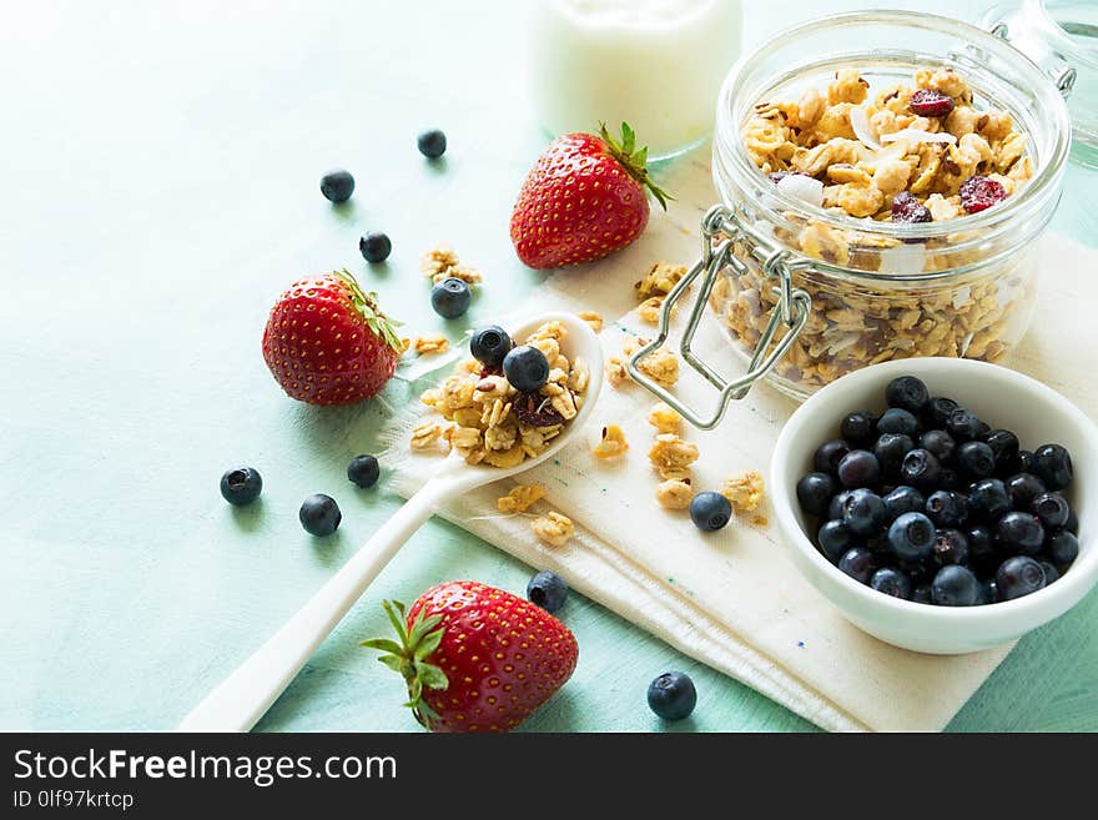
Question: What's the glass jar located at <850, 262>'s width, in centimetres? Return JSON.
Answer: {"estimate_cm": 11.1}

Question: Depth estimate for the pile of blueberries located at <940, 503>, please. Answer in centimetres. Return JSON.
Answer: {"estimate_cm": 54.2}

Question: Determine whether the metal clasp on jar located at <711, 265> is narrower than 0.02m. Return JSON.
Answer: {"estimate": false}

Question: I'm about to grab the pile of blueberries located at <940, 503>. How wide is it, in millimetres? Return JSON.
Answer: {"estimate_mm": 73}

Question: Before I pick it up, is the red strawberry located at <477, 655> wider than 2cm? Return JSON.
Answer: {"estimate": true}

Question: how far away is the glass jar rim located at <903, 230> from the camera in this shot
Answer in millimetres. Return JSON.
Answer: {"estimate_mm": 570}

